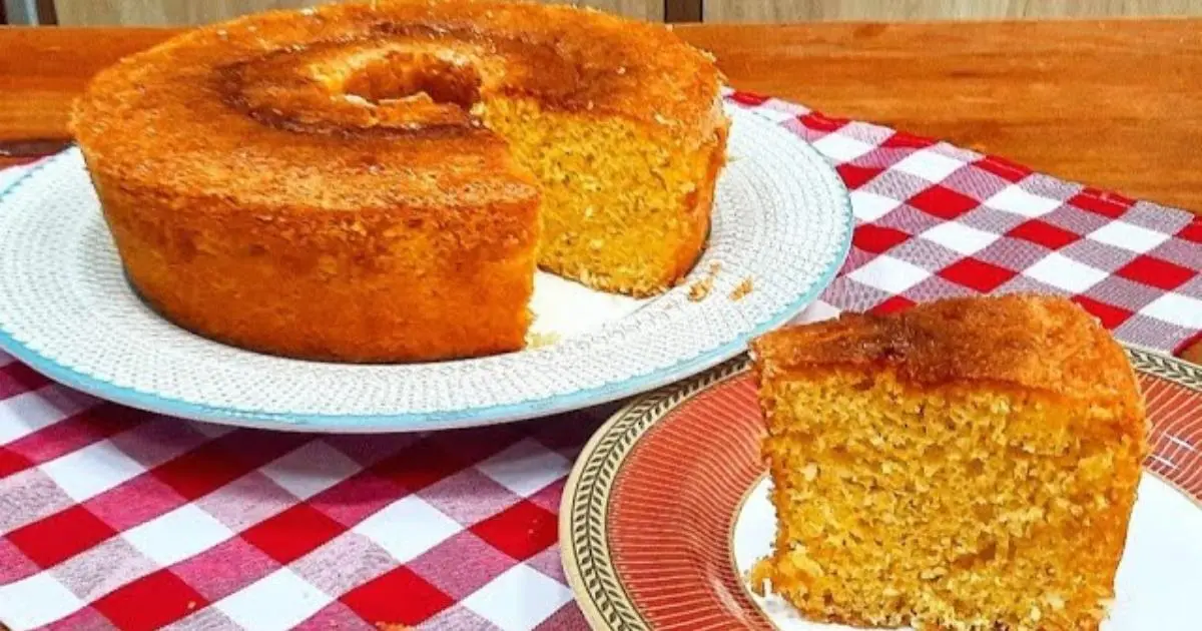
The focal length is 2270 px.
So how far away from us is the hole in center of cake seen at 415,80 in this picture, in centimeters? 85.3 cm
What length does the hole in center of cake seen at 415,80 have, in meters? 0.050 m
